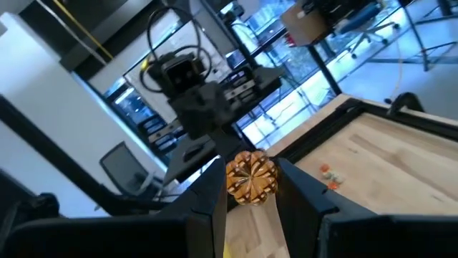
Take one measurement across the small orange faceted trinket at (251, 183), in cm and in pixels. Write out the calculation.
True size ≈ 2.2 cm
Edge pixels: (251, 151), (251, 203)
Size in the image = 203 - 151 = 52 px
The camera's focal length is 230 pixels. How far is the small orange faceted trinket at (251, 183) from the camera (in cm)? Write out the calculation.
Distance = focal length · true size / size in the image = 230 · 2.2 / 52 = 9.7 cm
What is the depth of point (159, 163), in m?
3.690
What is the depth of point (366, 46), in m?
3.209
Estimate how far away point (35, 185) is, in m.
2.221
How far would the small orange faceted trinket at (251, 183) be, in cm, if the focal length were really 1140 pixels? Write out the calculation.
Distance = focal length · true size / size in the image = 1140 · 2.2 / 52 = 48.2 cm
